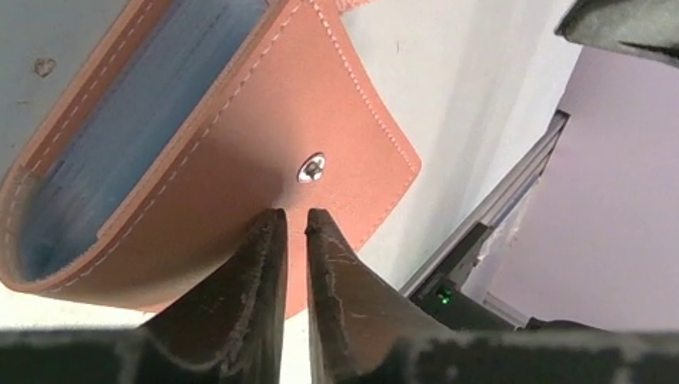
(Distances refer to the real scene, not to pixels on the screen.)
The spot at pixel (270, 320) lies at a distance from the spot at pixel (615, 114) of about 0.63 m.
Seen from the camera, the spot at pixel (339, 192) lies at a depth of 0.16 m.
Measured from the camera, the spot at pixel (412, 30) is 0.23 m away.
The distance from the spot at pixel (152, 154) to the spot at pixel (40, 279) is 0.03 m.
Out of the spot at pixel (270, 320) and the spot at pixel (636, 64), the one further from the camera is the spot at pixel (636, 64).
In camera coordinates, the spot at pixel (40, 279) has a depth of 0.11 m.
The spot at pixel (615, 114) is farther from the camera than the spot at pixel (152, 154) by 0.53 m.
